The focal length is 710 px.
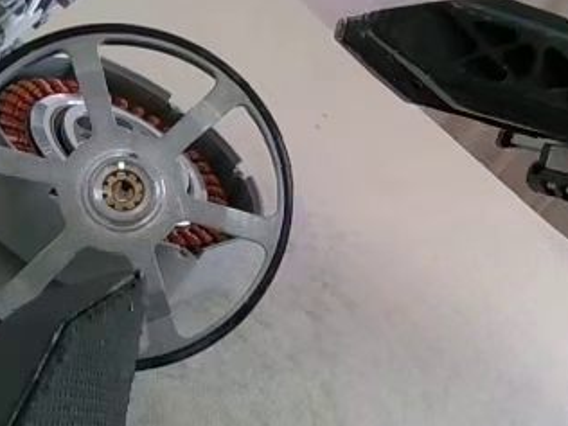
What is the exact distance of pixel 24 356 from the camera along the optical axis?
0.234ft

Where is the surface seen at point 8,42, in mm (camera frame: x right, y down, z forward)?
(-77, -48, 201)

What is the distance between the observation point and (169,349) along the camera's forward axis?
0.624 ft

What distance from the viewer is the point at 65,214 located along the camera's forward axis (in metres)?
0.17

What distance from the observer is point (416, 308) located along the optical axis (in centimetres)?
33.6

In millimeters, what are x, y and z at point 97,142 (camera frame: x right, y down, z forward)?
(-45, -17, 173)

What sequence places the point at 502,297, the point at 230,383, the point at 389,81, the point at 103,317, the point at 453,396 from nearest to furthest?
1. the point at 103,317
2. the point at 389,81
3. the point at 230,383
4. the point at 453,396
5. the point at 502,297

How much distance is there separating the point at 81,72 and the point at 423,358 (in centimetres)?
19.4

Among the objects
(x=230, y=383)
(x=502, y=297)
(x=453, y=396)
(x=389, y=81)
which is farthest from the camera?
(x=502, y=297)

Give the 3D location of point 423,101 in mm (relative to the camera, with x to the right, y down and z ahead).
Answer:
(35, -27, 173)

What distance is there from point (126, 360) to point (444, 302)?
0.931 feet

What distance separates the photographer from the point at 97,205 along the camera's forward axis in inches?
6.86

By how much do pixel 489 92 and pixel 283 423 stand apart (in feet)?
0.39

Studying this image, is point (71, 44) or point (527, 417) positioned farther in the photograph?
point (527, 417)

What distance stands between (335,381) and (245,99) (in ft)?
0.39

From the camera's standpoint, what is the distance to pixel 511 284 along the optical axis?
44.1cm

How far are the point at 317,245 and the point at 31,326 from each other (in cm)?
24.8

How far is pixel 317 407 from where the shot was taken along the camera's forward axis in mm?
233

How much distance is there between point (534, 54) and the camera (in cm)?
16.9

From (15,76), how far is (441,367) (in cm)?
20.8

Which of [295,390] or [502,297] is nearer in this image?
[295,390]

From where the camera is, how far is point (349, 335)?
281mm

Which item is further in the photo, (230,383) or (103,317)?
(230,383)
